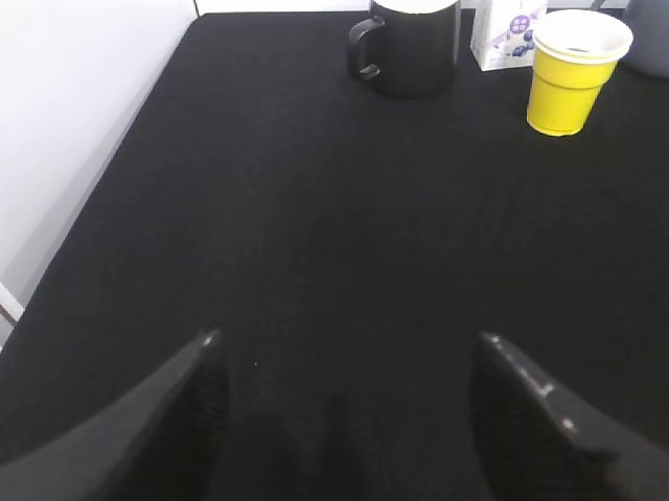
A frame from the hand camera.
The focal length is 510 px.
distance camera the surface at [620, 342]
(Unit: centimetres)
That's 30.7 centimetres.

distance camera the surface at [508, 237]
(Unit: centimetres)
That's 36.6 centimetres.

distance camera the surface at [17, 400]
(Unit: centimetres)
That's 30.3 centimetres.

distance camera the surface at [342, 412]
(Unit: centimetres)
That's 28.7 centimetres.

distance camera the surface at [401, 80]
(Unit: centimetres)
That's 48.5 centimetres.

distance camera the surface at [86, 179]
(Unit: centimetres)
That's 47.9 centimetres.

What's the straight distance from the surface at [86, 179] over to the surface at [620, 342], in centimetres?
It's about 44.9 centimetres.

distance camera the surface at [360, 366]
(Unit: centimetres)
About 30.5 centimetres from the camera.

